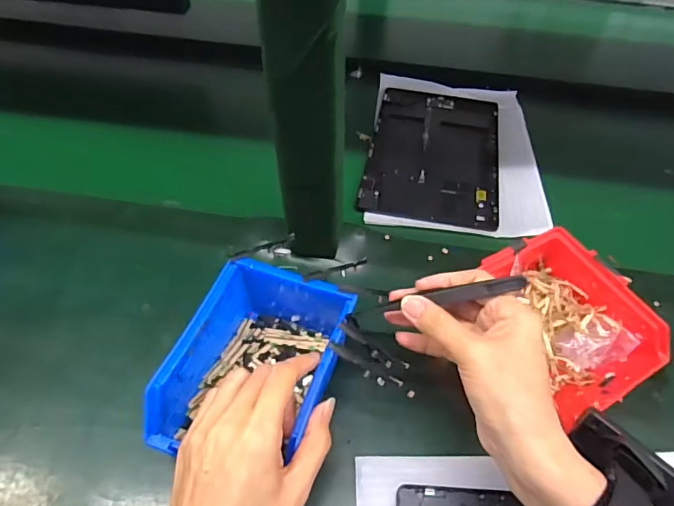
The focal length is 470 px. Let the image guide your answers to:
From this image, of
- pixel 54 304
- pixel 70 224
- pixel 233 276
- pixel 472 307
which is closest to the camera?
pixel 472 307

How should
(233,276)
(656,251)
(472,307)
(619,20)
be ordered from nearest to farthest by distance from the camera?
(472,307) → (233,276) → (656,251) → (619,20)

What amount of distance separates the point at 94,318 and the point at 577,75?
41.41 inches

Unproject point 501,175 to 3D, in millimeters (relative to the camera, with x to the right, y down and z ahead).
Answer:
(192, -90, 540)

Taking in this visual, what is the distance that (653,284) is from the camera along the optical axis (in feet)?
1.428

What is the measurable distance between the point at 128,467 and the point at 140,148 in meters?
0.833

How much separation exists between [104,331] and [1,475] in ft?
0.406

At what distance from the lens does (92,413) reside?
0.374 metres

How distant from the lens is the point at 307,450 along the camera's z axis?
28.6cm

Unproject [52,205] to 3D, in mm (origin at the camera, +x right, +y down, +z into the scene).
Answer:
(-302, -51, 522)

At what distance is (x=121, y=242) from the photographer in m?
0.486

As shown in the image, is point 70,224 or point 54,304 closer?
point 54,304

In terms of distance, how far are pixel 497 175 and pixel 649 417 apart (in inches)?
11.41

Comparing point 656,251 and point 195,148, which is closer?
point 656,251

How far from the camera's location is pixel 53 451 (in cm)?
35.5

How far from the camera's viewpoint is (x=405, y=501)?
0.329 m

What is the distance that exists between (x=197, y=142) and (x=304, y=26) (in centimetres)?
78.0

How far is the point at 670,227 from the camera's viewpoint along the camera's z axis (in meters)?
0.722

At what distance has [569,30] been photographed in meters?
0.991

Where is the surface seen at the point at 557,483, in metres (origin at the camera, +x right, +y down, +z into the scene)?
(0.117, 0.122, 0.244)

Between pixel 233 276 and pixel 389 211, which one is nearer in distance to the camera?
pixel 233 276

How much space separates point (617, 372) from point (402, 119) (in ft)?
1.280

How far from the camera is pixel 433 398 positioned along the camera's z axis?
1.249 ft
